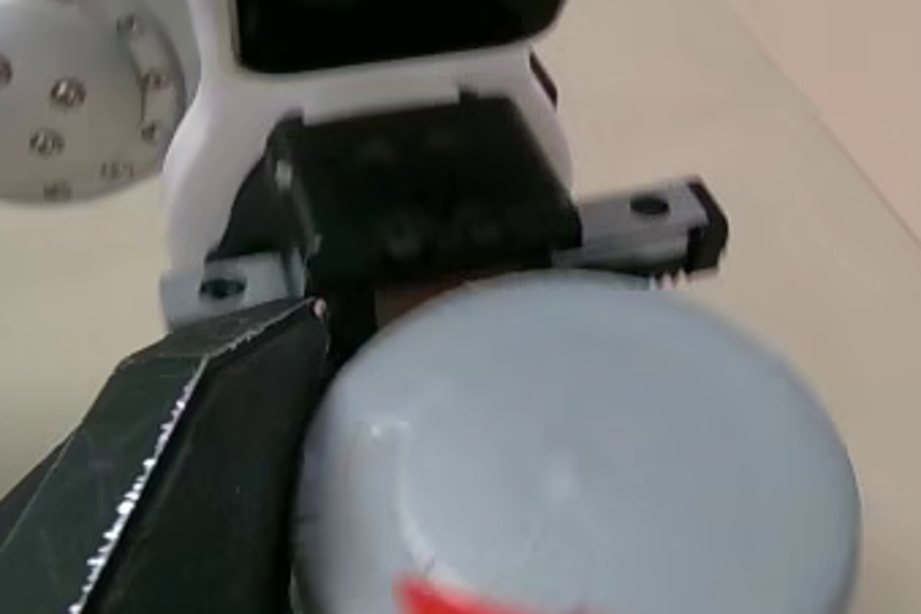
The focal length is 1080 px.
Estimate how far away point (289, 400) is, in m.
0.087
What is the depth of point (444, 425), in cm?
9.1
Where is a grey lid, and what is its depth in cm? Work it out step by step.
Location: (558, 449)
Edge pixels: (297, 522), (857, 522)
Size in pixels = 857 - 297 = 560 px
Physical size: about 4.5 cm
Depth = focal length * physical size / size in pixels = 1080 * 4.5 / 560 = 8.7 cm
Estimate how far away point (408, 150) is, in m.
0.141
